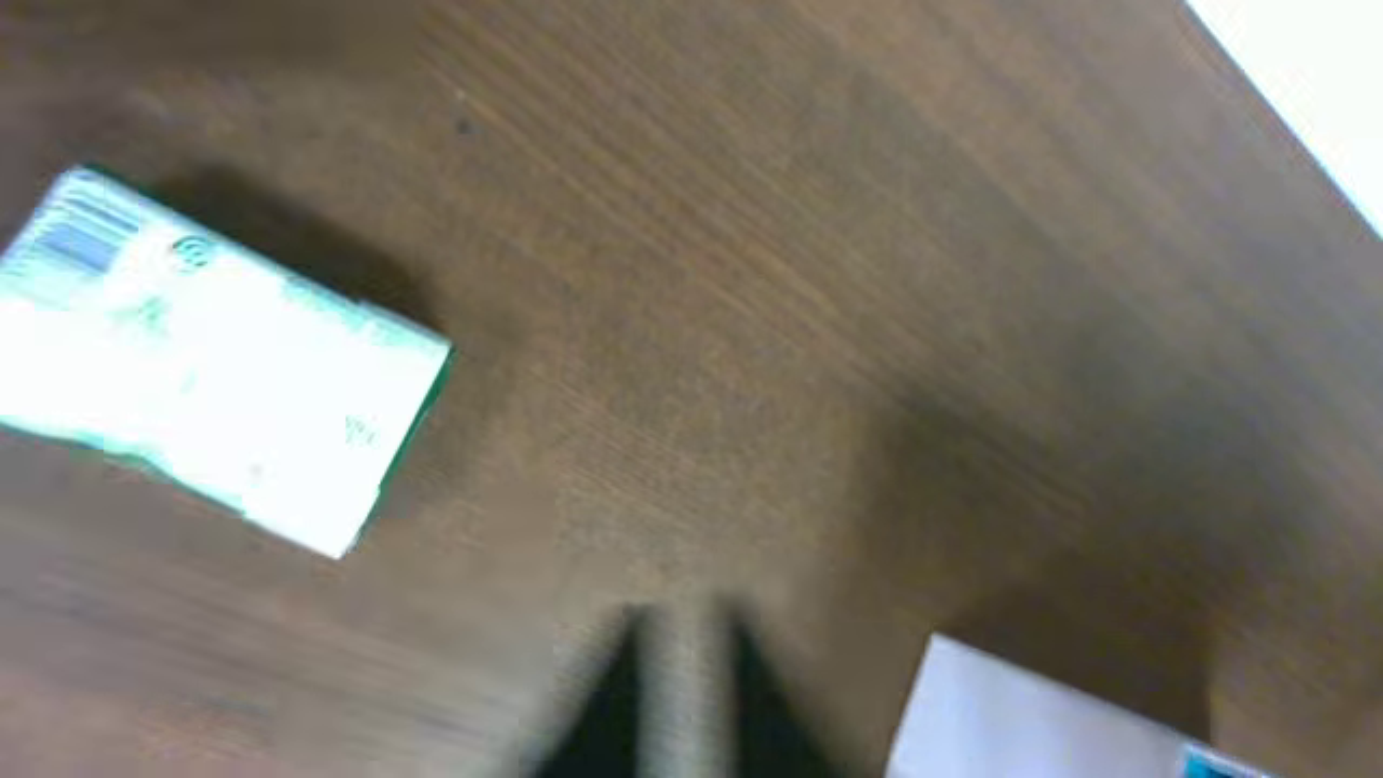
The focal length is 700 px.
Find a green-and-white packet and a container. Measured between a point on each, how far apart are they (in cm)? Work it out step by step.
Green-and-white packet: pixel (217, 422), depth: about 15.5 cm
Container: pixel (1016, 714), depth: about 22.3 cm
Offset in the image plane: about 23.1 cm
Depth offset = 22.3 - 15.5 = 6.8 cm
Straight-line distance = sqrt(offset in the image plane^2 + depth offset^2) = sqrt(23.1^2 + 6.8^2) = 24.1 cm
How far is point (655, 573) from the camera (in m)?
0.23
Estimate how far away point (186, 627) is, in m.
0.18
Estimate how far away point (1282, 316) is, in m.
0.36
